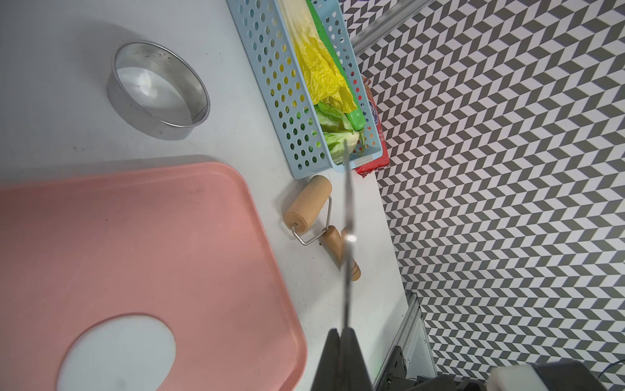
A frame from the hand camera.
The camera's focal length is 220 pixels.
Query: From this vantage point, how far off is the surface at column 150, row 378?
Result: 176 mm
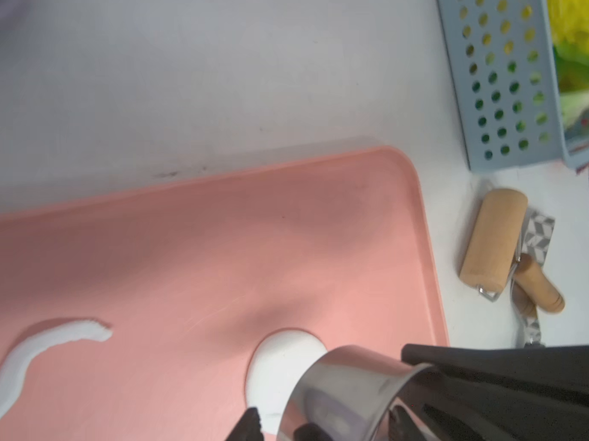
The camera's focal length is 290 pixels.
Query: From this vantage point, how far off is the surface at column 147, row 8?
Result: 173 mm
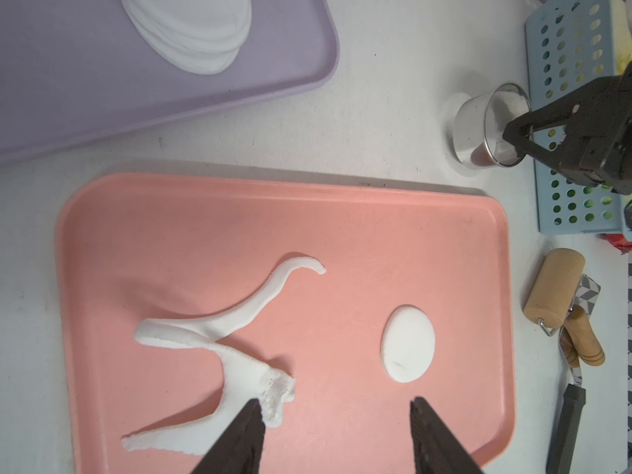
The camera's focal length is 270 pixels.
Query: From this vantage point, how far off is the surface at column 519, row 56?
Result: 363 mm
